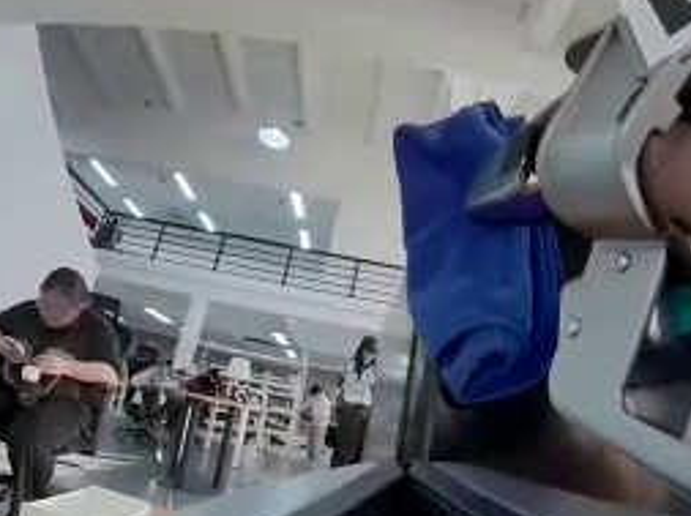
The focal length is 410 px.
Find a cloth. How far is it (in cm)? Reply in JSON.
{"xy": [476, 290], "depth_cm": 17.6}
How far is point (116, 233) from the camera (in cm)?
558.8
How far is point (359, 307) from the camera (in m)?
5.524
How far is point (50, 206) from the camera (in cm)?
349.3
